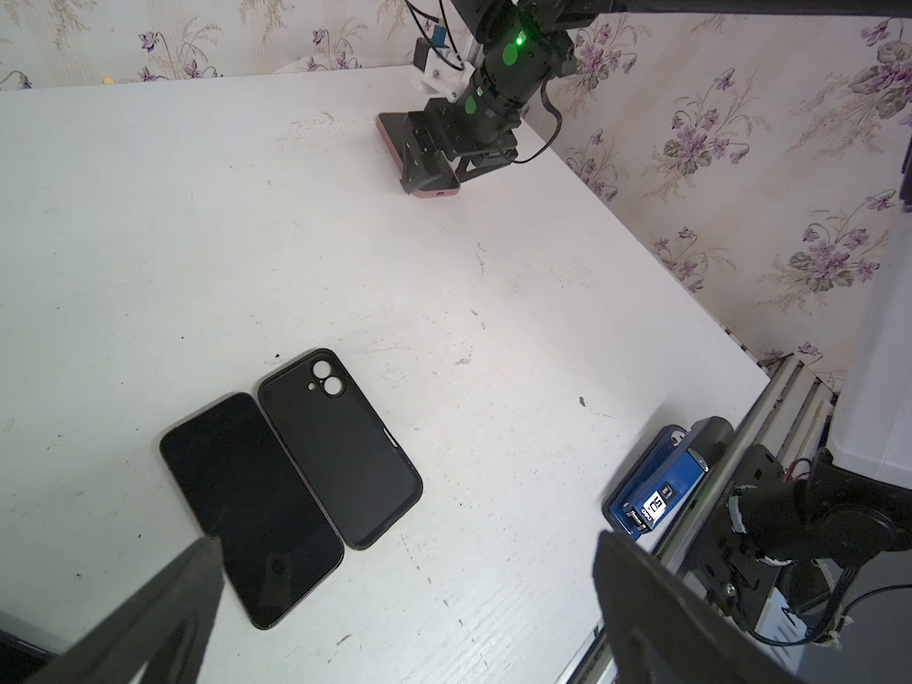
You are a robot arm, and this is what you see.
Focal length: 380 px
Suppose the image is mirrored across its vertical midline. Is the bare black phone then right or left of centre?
Right
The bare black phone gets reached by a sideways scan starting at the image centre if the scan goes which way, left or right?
Left
